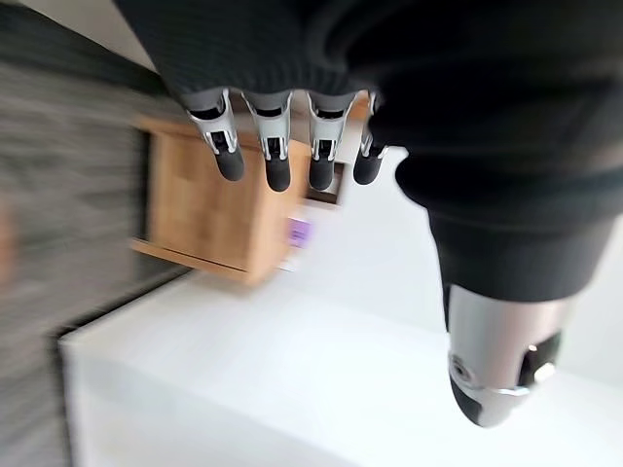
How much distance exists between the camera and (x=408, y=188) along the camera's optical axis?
7.6cm

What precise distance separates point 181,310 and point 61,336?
265mm

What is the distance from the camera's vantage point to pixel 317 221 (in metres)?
0.995

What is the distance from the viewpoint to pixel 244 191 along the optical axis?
710mm

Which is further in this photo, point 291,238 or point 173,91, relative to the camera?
point 291,238

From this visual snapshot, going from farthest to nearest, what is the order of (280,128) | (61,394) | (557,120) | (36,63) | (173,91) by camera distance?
(61,394) > (36,63) > (280,128) > (173,91) > (557,120)

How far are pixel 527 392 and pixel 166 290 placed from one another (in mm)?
1020

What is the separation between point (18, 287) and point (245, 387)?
0.499 meters

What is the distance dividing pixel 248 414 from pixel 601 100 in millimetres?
667

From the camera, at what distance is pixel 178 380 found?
0.652 meters

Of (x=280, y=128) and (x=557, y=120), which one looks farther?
(x=280, y=128)

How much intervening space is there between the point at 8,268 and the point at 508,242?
820mm

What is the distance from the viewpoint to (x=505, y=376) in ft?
0.294

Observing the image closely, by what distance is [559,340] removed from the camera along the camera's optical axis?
0.084m

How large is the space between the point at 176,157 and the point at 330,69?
2.569ft

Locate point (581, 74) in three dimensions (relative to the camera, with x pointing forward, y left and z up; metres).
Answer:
(0.045, -0.040, 0.027)

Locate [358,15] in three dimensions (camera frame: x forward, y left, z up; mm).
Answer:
(53, -7, 41)

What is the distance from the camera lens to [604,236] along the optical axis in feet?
0.206

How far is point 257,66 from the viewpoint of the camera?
0.069m

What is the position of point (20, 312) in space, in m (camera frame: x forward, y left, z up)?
(0.624, 0.611, -0.127)

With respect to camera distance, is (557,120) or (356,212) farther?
(356,212)

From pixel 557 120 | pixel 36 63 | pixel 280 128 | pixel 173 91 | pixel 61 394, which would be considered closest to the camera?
pixel 557 120

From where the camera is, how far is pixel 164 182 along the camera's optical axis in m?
0.769
